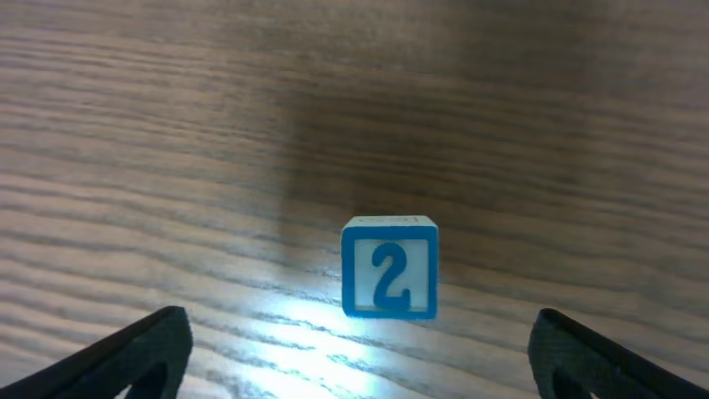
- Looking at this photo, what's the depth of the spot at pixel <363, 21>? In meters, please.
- About 0.138 m from the camera.
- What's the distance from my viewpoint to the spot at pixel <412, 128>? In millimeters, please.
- 138 mm or so.
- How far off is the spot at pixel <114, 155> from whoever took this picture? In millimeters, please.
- 149 mm or so.
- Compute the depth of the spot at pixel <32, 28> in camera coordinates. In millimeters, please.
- It's 151 mm away.
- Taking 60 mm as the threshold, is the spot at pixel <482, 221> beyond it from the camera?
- Yep
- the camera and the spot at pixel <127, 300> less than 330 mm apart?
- Yep
